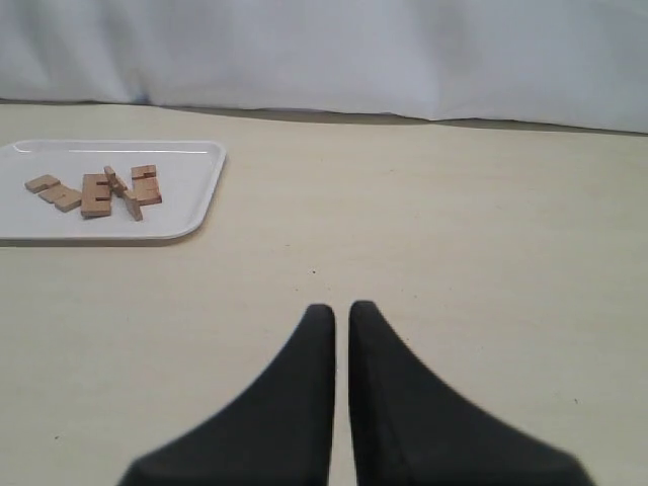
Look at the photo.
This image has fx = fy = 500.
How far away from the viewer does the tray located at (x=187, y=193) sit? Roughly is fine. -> Maybe 20 in.
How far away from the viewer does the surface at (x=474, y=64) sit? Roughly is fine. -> Maybe 24 in.
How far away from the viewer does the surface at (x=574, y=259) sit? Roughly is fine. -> Maybe 17 in.
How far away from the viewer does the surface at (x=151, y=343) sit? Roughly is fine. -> Maybe 14 in.
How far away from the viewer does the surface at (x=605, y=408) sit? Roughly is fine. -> Maybe 12 in.
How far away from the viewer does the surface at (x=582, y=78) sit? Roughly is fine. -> Maybe 23 in.
